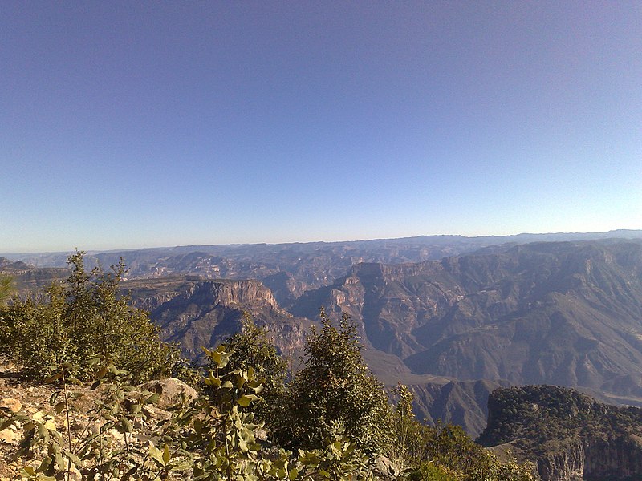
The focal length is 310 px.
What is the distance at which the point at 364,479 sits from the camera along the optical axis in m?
3.86

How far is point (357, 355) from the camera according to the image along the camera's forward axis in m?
16.0

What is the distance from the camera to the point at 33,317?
1541 cm

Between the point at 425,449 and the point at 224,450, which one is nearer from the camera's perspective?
the point at 224,450

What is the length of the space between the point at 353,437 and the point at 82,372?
1217 centimetres

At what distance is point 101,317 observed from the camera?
1873cm

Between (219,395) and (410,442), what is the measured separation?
30530 mm

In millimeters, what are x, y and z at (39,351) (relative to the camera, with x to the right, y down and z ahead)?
(-12089, 4777, 13414)

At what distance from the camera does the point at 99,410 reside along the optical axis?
299 cm

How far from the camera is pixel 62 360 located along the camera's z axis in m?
13.6

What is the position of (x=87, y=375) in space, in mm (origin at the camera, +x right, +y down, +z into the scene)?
(-10177, 5883, 13578)

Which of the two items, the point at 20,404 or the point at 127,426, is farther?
the point at 20,404

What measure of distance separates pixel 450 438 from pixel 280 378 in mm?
33536

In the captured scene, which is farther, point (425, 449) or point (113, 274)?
point (425, 449)

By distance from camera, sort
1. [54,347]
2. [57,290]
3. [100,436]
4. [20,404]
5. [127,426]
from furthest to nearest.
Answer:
[57,290], [54,347], [20,404], [100,436], [127,426]

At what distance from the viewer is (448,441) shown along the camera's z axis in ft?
128

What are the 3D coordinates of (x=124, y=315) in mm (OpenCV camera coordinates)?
(-12485, 4774, 19859)

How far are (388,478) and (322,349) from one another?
592cm

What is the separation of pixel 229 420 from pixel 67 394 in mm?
1580

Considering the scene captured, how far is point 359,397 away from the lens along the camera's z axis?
14375mm

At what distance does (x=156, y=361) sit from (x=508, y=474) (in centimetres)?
3649

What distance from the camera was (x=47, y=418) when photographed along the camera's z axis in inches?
111

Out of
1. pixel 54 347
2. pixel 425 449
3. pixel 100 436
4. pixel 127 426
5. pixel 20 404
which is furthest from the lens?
pixel 425 449
